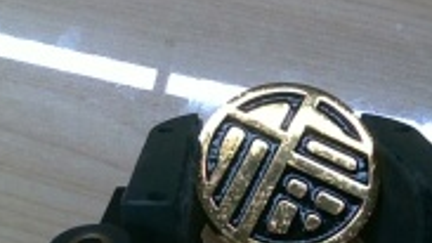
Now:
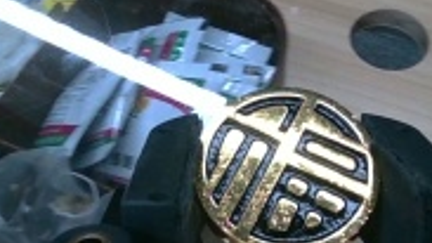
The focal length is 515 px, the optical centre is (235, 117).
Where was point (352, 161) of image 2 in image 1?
moved
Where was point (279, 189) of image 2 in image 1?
moved
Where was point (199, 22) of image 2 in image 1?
out of view
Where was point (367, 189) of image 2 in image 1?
moved
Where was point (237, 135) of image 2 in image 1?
moved
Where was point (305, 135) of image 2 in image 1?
moved
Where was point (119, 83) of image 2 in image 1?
out of view
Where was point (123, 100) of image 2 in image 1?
out of view
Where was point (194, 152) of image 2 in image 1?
on the gripper
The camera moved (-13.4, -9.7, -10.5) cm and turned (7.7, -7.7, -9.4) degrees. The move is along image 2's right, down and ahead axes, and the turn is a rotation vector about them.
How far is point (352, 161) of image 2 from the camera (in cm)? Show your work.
Same point in image 1: it moved, so can't triangulate
Estimated depth ≈ 9.0 cm
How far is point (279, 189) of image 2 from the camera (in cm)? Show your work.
Same point in image 1: it moved, so can't triangulate
Estimated depth ≈ 8.9 cm
